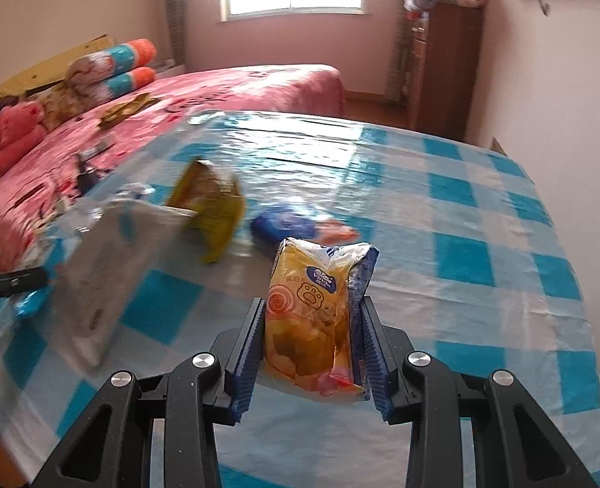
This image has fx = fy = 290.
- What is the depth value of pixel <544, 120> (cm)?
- Its depth is about 53.3 centimetres.
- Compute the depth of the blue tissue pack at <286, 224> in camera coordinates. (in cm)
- Depth: 21.4 centimetres.
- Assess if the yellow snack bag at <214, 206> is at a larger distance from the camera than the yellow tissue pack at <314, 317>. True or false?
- True
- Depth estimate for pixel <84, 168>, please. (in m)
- Pixel <84, 168> sits about 0.416 metres away.
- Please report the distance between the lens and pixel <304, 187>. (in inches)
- Estimated at 11.7 inches.
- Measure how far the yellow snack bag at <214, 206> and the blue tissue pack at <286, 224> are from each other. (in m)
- Around 0.060 metres.
